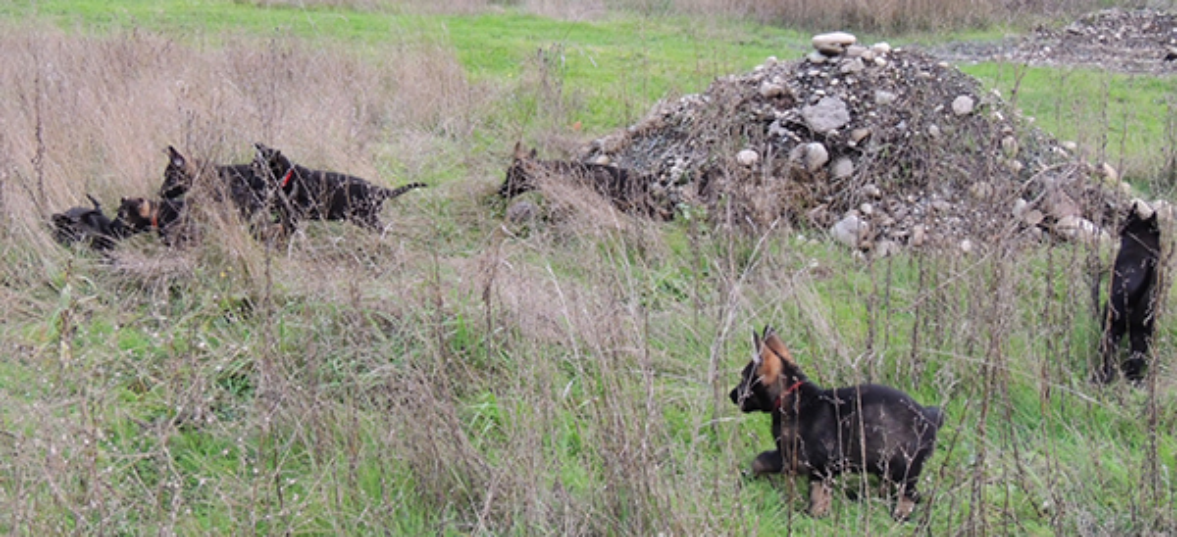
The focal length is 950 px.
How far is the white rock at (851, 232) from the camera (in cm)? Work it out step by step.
Edge pixels: (829, 229), (869, 229)
Actual size ≈ 24.6 cm
Size in the image = 869 − 829 = 40 px
Depth = focal length × actual size / size in the image = 950 × 24.6 / 40 = 584.2 cm
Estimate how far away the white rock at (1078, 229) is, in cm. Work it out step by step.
Edge pixels: (1055, 223), (1102, 236)
Actual size ≈ 28.4 cm
Size in the image = √((1102 − 1055)² + (236 − 223)²) = 49 px
Depth = focal length × actual size / size in the image = 950 × 28.4 / 49 = 550.6 cm
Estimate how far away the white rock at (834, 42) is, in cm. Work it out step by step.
Edge pixels: (811, 45), (857, 40)
Actual size ≈ 34.3 cm
Size in the image = √((857 − 811)² + (45 − 40)²) = 46 px
Depth = focal length × actual size / size in the image = 950 × 34.3 / 46 = 708.4 cm
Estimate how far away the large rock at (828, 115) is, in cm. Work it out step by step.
Edge pixels: (806, 125), (847, 105)
Actual size ≈ 31.5 cm
Size in the image = √((847 − 806)² + (125 − 105)²) = 46 px
Depth = focal length × actual size / size in the image = 950 × 31.5 / 46 = 650.5 cm
